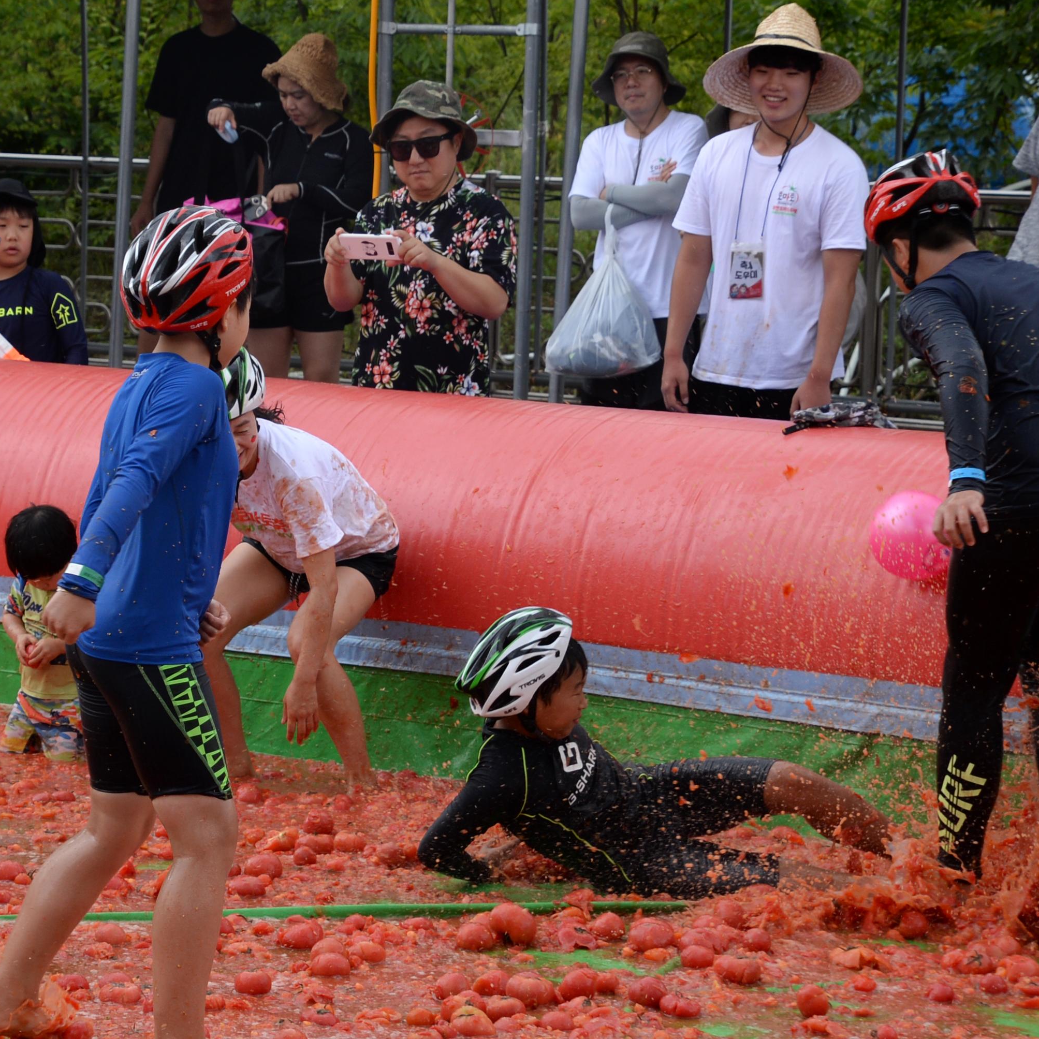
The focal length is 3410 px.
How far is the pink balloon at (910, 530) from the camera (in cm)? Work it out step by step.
Edges: (910, 490), (910, 580)
Real span ≈ 26.4 cm
Span in the image = 580 − 490 = 90 px
Depth = focal length × real span / span in the image = 3410 × 26.4 / 90 = 1000.3 cm
